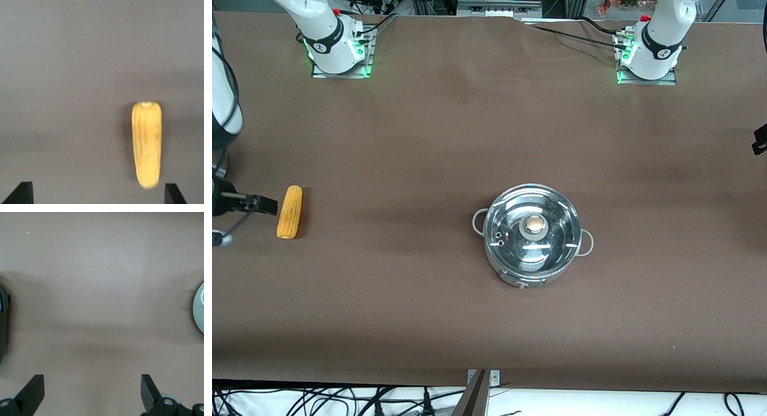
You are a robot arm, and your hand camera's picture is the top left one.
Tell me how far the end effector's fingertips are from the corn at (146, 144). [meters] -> 0.210
